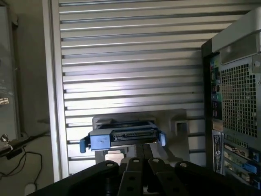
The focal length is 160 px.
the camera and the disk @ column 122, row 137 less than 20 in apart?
Yep
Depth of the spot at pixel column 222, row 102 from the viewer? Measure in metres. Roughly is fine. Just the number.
0.31
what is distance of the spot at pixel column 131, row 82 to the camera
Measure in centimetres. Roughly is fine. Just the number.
37
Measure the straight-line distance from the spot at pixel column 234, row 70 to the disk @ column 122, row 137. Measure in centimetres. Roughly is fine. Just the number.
22
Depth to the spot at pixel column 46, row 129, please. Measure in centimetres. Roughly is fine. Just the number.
120
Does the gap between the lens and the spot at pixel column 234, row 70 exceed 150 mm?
Yep
